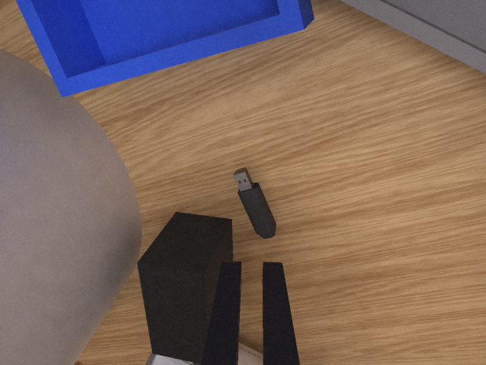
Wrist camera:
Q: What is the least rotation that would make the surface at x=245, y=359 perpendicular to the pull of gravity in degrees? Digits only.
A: 83
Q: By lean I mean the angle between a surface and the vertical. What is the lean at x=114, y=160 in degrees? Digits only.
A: 4
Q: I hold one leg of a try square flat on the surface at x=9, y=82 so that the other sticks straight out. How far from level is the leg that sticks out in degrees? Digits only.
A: 4
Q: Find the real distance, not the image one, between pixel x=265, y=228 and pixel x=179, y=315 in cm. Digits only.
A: 7
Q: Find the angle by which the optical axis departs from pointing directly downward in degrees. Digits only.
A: 31
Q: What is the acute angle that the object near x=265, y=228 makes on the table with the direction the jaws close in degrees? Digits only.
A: 66
